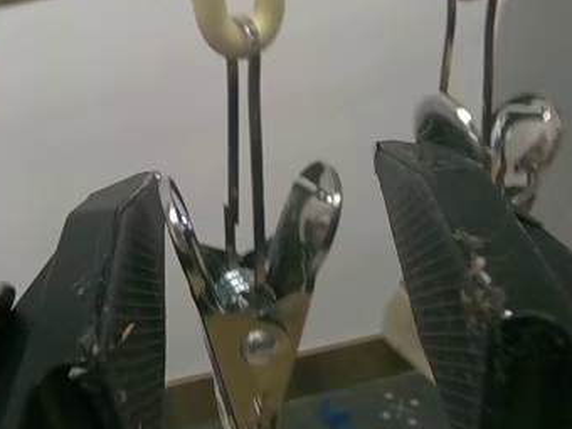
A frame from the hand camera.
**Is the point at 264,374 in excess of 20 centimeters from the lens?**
No

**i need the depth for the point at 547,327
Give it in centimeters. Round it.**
Roughly 7 centimeters

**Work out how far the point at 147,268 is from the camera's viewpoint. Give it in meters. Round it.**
Roughly 0.09 meters

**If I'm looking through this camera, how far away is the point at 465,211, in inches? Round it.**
Roughly 3 inches

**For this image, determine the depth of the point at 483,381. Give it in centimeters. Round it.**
Roughly 7 centimeters

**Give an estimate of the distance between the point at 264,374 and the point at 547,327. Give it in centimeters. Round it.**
Roughly 6 centimeters

